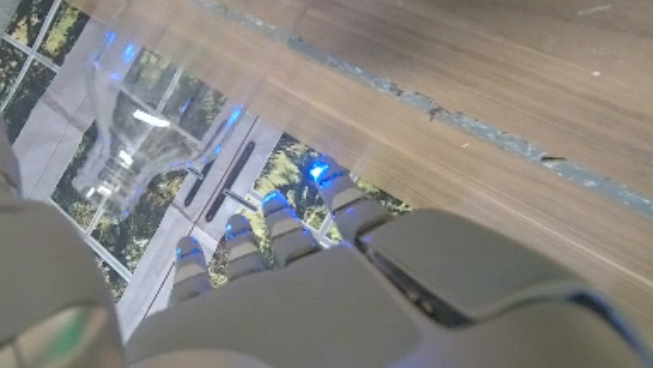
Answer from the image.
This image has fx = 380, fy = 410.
1. Where along the depth axis is the spot at pixel (371, 190), counting from the camera in cm? Answer in JSON.
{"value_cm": 50.8}
2. Who is nearer to the camera, the spot at pixel (43, 175) or the spot at pixel (638, 38)? Answer in JSON.
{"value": "spot at pixel (638, 38)"}
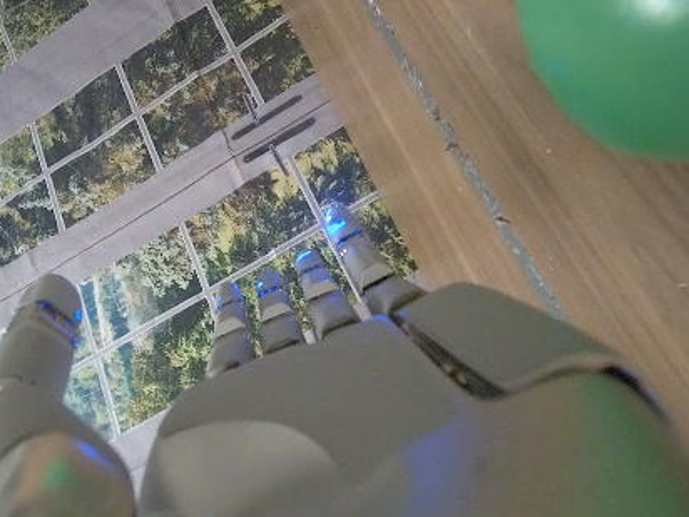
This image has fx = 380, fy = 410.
3. Where along the depth axis is the spot at pixel (482, 134), counting from the camera in cm? Answer in JSON.
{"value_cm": 25.0}
4. Who is nearer to the camera, the spot at pixel (532, 221) or the spot at pixel (67, 7)? Answer in JSON.
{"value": "spot at pixel (532, 221)"}
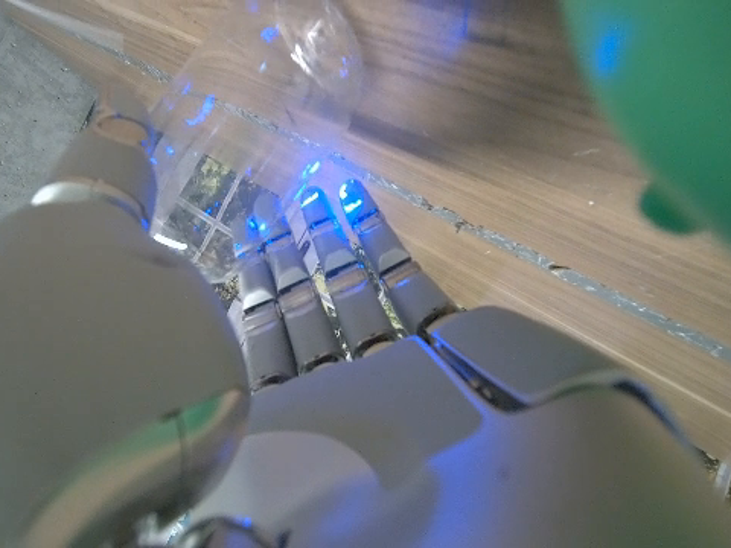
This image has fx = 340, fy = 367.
5. Where along the depth axis is the spot at pixel (667, 267), counting from the camera in cm? Answer in JSON.
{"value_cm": 16.3}
6. Who is nearer to the camera, the spot at pixel (590, 174) or the spot at pixel (574, 206)? Answer in JSON.
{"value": "spot at pixel (590, 174)"}
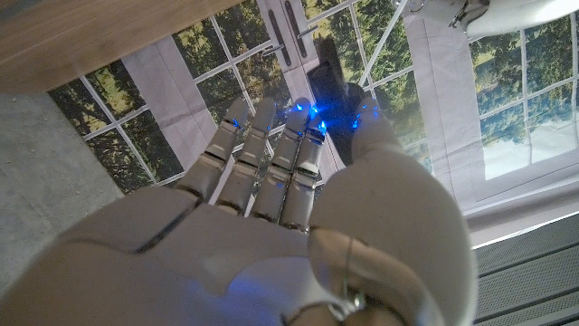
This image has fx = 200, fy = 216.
7. Where along the depth axis is the spot at pixel (210, 92), counting from the camera in cm? Answer in JSON.
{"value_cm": 55.2}
8. Who is nearer to the camera, the spot at pixel (412, 52) or the spot at pixel (491, 28)? Answer in JSON.
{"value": "spot at pixel (491, 28)"}
